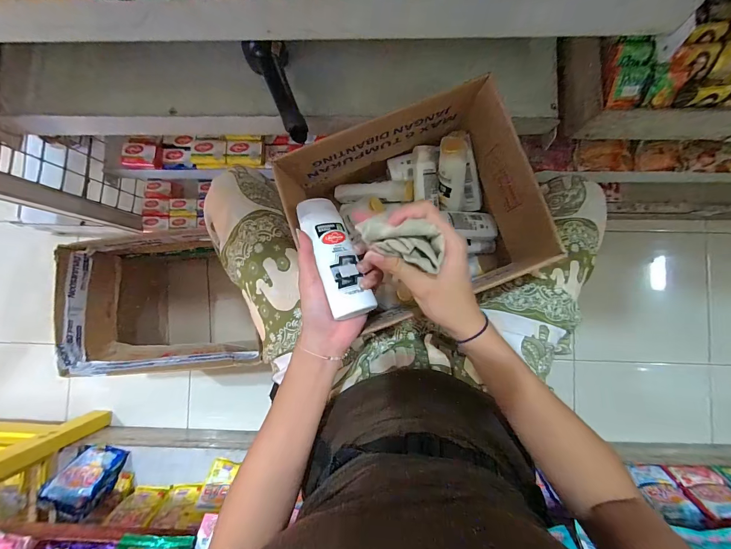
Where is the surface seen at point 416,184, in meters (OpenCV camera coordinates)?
(0.076, -0.133, 0.471)

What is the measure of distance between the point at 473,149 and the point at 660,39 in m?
0.201

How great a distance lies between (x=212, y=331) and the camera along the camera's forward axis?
1.052 meters

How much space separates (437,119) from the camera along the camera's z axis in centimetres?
42.0

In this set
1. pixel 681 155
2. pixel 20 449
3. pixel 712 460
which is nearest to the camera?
pixel 681 155

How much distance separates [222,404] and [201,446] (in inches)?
7.81

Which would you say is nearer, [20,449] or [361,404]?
[361,404]

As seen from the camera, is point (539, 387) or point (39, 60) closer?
point (539, 387)

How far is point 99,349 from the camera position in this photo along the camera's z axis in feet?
2.646

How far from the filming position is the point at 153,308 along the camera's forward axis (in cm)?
99.0

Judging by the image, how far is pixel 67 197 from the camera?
2.430 feet

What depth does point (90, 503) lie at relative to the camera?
868 millimetres

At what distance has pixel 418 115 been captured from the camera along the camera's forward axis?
1.301 feet

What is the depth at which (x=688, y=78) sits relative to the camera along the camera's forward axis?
16.79 inches

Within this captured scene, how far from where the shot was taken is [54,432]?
0.879 meters

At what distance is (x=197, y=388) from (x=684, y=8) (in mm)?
1305

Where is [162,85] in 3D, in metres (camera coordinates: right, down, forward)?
(-0.360, -0.334, 0.562)

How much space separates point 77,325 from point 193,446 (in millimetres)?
440

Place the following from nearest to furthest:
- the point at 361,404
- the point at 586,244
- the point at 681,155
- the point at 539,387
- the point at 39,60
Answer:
1. the point at 539,387
2. the point at 361,404
3. the point at 586,244
4. the point at 39,60
5. the point at 681,155

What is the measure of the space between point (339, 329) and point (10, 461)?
3.310 feet

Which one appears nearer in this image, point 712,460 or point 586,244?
point 586,244

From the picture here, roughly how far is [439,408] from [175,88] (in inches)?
26.49

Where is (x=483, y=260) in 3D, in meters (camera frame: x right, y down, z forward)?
(0.196, -0.023, 0.527)
